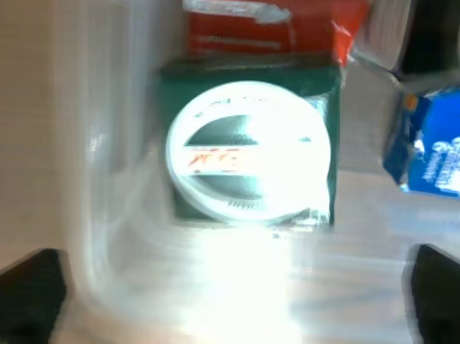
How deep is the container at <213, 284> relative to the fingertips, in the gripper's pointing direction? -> Roughly 4.2 in.
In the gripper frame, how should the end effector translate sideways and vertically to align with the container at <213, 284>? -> 0.3 in left, 4.9 in down.
